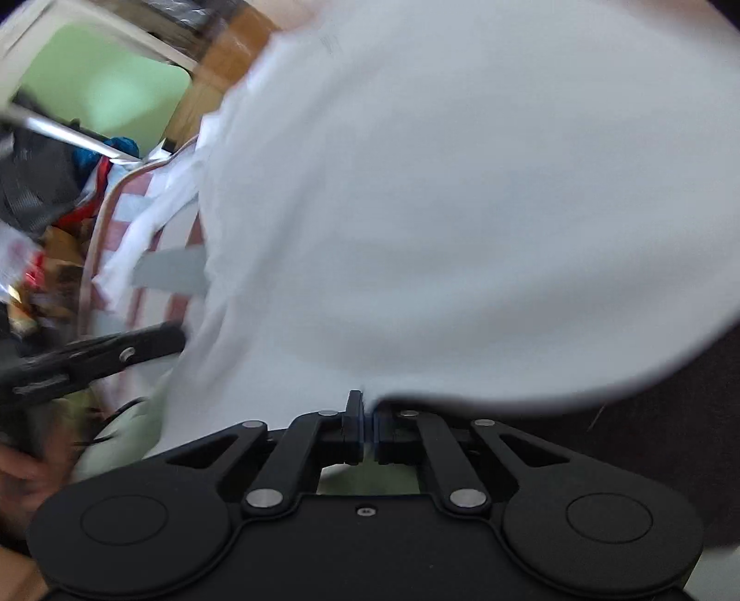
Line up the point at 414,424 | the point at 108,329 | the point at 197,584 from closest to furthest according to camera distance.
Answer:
the point at 197,584
the point at 414,424
the point at 108,329

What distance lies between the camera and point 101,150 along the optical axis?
56.4 centimetres

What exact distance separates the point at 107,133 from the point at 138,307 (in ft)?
2.163

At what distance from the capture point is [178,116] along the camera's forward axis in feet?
2.301

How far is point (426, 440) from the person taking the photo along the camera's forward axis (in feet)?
0.261

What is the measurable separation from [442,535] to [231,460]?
0.152ft

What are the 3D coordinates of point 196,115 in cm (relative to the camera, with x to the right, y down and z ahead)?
(-36.7, -44.6, 57.0)

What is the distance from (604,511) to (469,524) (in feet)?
0.089

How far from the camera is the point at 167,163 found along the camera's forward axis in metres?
0.534

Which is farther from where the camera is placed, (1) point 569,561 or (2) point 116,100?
(2) point 116,100

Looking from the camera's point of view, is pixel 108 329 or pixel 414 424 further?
pixel 108 329

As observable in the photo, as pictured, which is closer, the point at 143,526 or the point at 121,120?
the point at 143,526

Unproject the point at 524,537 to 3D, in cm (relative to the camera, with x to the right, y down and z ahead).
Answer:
(2.5, 3.5, 4.2)

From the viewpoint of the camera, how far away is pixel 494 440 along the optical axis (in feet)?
0.247

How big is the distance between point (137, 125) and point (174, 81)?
207 millimetres

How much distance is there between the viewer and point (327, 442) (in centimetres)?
8.8

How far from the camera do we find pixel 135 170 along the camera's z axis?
0.552 meters

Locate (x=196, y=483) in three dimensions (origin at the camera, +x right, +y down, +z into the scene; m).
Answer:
(-0.033, 0.031, 0.055)

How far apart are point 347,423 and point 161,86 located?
118.5 cm

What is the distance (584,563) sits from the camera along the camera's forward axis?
3.4cm

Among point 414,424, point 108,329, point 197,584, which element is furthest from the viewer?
point 108,329

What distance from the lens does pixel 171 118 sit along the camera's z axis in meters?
0.769
